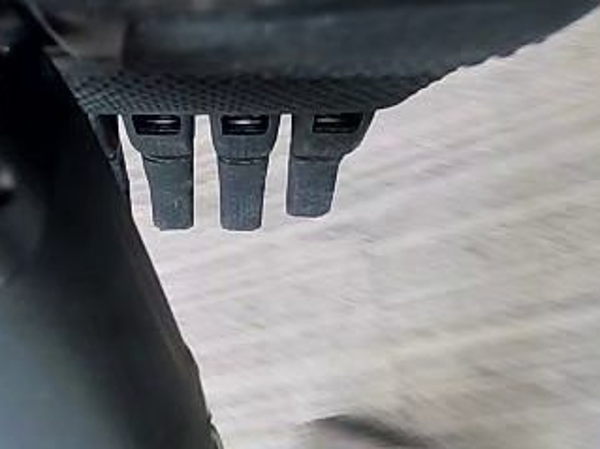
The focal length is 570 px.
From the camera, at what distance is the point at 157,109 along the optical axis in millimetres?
94

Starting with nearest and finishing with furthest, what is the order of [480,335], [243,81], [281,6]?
[281,6] < [243,81] < [480,335]

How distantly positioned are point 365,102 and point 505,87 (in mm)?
582

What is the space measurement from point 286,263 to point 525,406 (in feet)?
0.899

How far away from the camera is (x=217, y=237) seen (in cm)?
68.7

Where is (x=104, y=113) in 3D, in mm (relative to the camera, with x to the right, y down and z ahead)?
(-33, -19, 94)

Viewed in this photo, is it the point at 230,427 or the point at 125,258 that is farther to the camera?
the point at 230,427

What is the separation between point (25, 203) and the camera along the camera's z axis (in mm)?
57

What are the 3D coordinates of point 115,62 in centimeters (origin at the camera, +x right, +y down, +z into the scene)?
(-2.4, -2.1, 7.2)

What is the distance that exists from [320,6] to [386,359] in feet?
1.860

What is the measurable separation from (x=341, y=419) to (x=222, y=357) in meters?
0.151

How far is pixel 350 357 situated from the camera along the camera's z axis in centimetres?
60.4

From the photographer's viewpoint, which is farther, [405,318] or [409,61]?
[405,318]

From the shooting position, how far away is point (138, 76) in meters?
0.078

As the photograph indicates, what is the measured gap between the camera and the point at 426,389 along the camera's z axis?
575 millimetres

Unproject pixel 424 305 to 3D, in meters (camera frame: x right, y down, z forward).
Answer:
(0.123, 0.084, 0.597)

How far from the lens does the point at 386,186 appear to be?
641mm

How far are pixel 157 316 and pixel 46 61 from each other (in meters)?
0.036

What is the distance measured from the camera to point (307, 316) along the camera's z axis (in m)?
0.629

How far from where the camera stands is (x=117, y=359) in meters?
0.068

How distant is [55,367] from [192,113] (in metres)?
0.050

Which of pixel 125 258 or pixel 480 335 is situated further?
pixel 480 335

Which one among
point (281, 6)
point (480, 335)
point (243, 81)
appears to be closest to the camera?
point (281, 6)
